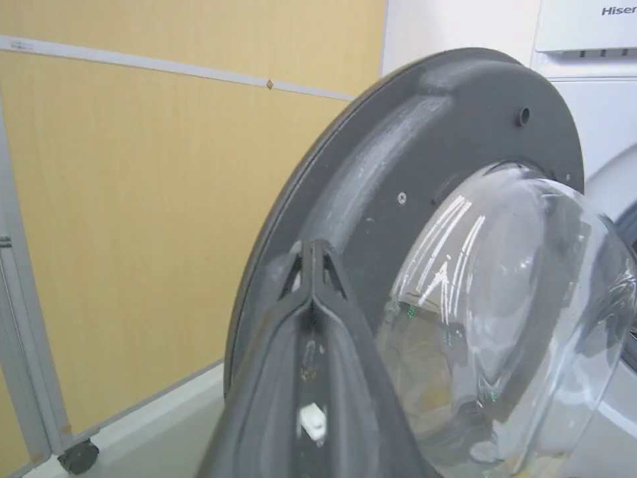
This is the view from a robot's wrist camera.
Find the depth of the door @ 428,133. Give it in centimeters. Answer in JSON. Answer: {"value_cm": 21.2}
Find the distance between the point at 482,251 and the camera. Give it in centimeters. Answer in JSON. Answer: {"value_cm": 23.0}
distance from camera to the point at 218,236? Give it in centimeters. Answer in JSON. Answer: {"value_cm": 79.7}
